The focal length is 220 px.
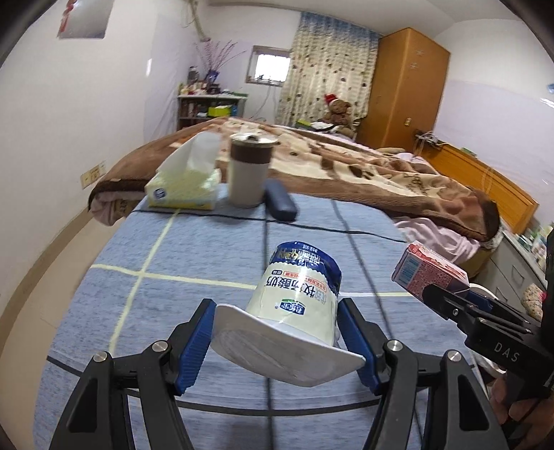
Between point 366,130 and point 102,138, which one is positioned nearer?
point 102,138

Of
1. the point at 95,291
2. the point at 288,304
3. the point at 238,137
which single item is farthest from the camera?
the point at 238,137

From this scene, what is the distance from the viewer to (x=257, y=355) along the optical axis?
0.086 metres

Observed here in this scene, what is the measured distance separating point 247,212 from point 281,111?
7.730 feet

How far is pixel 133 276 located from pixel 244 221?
0.206 meters

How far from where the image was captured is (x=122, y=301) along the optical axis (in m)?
0.199

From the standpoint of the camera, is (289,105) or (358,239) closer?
(358,239)

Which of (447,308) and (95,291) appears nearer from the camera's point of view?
(447,308)

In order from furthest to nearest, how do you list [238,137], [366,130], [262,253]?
[366,130] → [238,137] → [262,253]

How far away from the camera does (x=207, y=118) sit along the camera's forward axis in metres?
2.041

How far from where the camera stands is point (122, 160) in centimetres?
60.1

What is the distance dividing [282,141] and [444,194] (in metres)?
0.897

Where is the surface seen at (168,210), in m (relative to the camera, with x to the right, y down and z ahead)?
(-0.196, -0.029, 0.368)

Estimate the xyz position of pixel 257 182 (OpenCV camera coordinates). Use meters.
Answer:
(-0.036, -0.079, 0.400)

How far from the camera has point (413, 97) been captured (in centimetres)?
155.9

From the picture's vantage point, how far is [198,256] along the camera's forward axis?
0.955 feet

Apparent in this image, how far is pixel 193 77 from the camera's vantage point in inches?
77.73

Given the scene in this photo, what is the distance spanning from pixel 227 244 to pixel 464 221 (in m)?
1.000

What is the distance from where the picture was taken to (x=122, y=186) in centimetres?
53.1

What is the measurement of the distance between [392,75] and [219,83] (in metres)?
1.914

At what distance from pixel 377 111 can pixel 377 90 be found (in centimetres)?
28.2

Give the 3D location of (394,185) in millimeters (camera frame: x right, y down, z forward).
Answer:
(550, -196, 931)

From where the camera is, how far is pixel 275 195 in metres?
0.436
